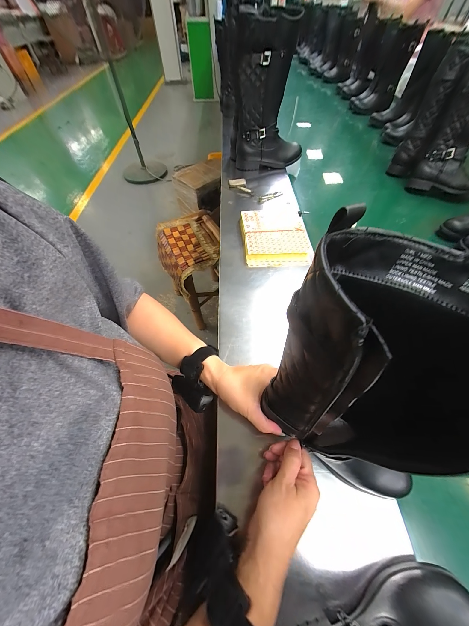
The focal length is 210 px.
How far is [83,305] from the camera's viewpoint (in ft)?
0.68

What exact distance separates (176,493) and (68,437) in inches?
9.20

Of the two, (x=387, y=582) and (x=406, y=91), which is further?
(x=406, y=91)

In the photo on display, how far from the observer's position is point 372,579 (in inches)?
9.64

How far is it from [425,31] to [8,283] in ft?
6.86

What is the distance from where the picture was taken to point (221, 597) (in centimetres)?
19.6

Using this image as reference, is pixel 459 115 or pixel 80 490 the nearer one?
pixel 80 490

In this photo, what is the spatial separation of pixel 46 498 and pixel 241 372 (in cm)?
21.4

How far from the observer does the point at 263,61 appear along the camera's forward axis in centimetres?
59.9

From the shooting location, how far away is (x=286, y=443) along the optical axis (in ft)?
0.90

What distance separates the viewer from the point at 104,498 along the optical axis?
0.15 metres

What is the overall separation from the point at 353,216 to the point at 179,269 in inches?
32.52

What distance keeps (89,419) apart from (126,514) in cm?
7.8

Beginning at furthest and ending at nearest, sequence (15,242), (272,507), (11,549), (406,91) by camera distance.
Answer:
(406,91) → (272,507) → (15,242) → (11,549)

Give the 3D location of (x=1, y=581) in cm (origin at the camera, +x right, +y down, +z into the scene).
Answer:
(-11.9, 13.7, 10.9)

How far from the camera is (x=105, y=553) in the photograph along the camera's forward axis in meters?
0.14

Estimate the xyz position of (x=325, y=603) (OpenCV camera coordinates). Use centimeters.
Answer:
(10.3, 33.0, 24.3)

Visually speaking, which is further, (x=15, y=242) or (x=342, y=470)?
(x=342, y=470)

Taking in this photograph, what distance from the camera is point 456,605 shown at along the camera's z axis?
8.33 inches

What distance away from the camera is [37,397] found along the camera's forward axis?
14.3 centimetres

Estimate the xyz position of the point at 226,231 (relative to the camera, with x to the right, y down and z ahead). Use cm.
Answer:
(-2.3, -23.7, 62.5)

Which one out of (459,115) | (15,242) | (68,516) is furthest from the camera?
(459,115)
